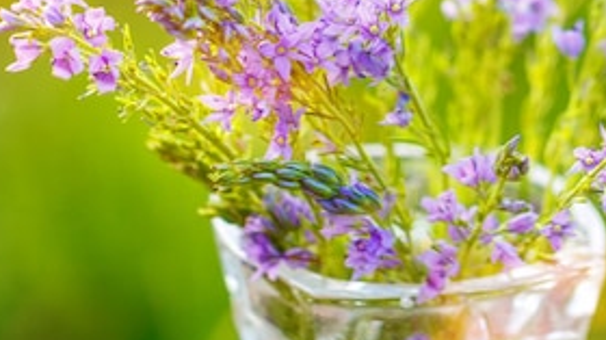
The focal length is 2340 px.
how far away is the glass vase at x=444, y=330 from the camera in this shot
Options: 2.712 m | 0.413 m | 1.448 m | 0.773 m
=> 0.413 m
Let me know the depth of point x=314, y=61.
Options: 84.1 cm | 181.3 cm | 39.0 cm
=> 39.0 cm
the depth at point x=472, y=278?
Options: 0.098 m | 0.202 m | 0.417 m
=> 0.417 m
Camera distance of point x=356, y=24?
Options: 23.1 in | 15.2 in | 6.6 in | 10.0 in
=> 15.2 in
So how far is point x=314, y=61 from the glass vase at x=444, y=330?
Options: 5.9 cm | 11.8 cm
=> 5.9 cm
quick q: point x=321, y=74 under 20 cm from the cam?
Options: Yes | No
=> No
